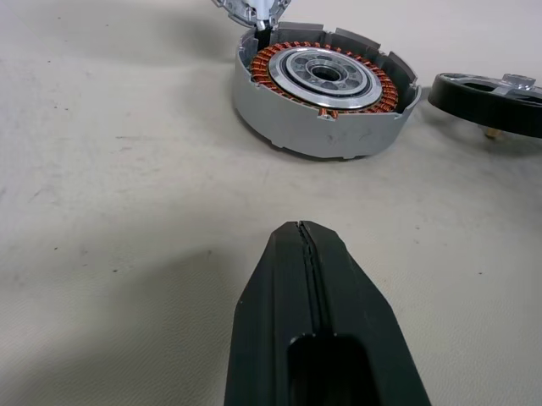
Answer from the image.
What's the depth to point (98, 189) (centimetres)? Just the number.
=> 12.7
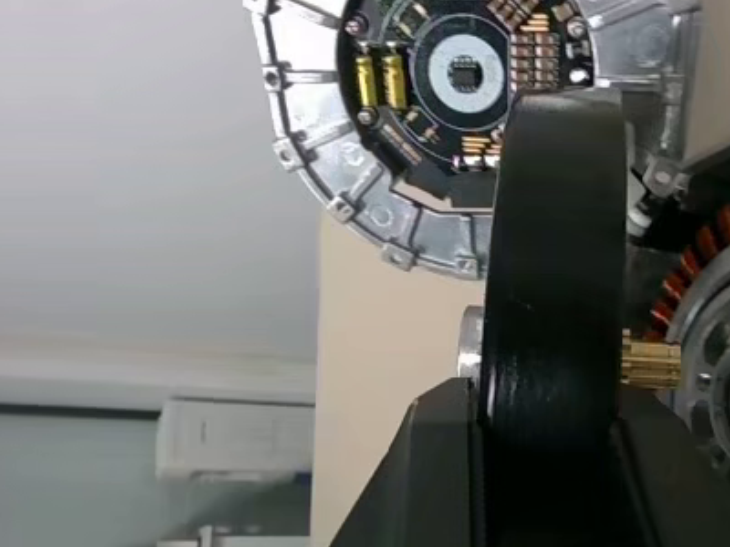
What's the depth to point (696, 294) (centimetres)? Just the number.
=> 13.7
